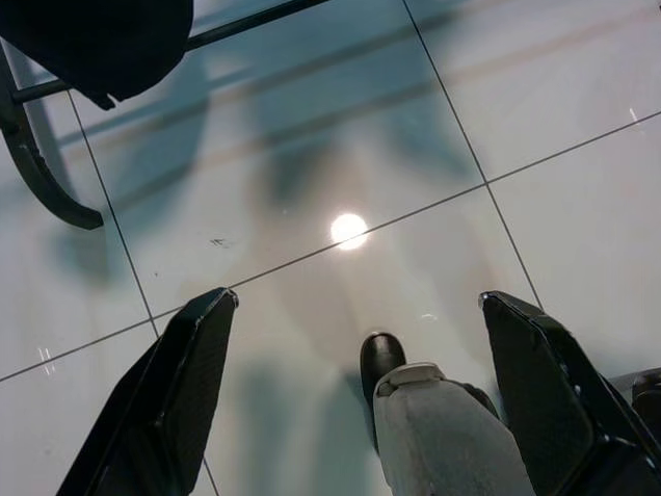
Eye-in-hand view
How far does the spot at (176, 475) lie from the point of view of this shot in millimeters? -> 74 mm
I'm checking: the spot at (341, 384) further than 380 mm from the camera? -> yes
I'd like the distance from the camera to the spot at (464, 137). Measure in millimeters. -> 746 mm
Report the depth value at the spot at (536, 479). Measure in millimeters. -> 81 mm
How far does the spot at (52, 178) lie from the point of view of this shot in millimeters? -> 604 mm
Between the spot at (464, 137) and the spot at (200, 239), what's the distance in millimeters? -> 494 mm
At what distance from the camera does the spot at (200, 239) appear in millimeters? -> 715 mm
is the spot at (154, 314) closer than 1000 mm to the camera -> yes
